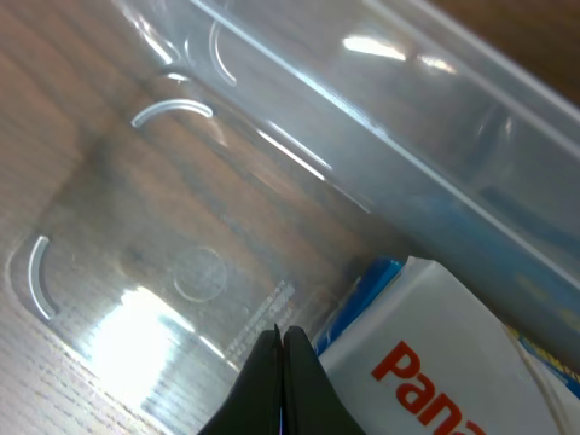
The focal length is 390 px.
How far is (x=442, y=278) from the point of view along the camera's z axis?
0.314 feet

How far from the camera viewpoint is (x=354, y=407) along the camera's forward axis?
0.09m

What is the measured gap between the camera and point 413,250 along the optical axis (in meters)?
0.15

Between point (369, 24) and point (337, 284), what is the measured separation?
102mm

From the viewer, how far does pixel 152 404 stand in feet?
0.48

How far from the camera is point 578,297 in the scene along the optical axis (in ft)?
0.49

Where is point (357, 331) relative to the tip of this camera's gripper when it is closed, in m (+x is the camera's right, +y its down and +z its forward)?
(0.018, -0.007, 0.001)

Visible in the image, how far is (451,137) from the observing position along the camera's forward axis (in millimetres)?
151

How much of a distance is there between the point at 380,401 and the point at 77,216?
0.412ft

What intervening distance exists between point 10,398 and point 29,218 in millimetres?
69

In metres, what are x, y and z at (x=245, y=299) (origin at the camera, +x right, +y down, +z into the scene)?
(-0.017, 0.031, 0.148)

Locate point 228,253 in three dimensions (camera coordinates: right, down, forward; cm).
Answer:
(-2.3, 1.3, 14.9)

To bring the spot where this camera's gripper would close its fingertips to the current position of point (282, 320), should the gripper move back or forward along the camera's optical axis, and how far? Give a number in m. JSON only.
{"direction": "forward", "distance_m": 0.053}

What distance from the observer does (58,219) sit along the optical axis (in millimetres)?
149

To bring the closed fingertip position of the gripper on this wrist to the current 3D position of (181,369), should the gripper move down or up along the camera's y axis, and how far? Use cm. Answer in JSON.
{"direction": "down", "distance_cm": 2.3}

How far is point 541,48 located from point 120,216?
175mm

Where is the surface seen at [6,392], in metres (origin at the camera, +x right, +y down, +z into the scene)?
(-0.108, 0.067, 0.146)

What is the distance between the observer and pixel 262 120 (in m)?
0.15

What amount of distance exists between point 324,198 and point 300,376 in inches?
3.49

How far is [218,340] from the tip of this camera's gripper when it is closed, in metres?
0.06

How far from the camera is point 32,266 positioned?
0.15m

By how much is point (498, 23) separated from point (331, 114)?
0.07 meters
